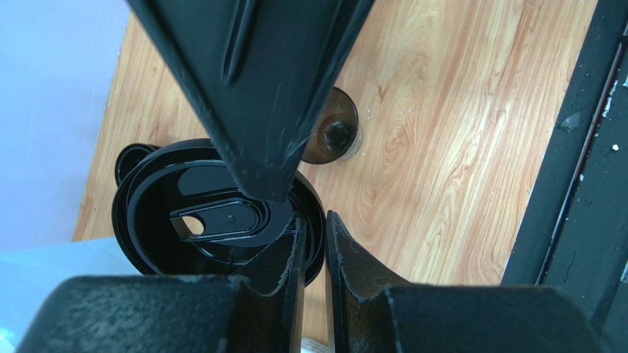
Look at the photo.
**Question:** How long would a straight line from point (551, 274) to point (478, 32) be? Measure in mm.
**Answer:** 297

**Question:** Tell me how far into the scene point (485, 114) sits, measured from the camera. Measure in mm.
**Answer:** 383

**Question:** What's the depth to point (202, 45)? Measure in mm.
**Answer:** 72

**Question:** Checking: how far is point (478, 32) from my camera right now? Measure in mm.
**Answer:** 389

**Question:** Now find how far point (543, 184) is from point (485, 114). Measure in mm.
**Answer:** 104

**Question:** Give the 3D distance separating point (202, 45) and point (576, 213). Measure in mm.
**Answer:** 422

**Question:** depth from camera for point (576, 213)
Measure in mm.
**Answer:** 348

**Question:** How far off is point (543, 184) from whoever took this picture? Measure in mm.
**Answer:** 362

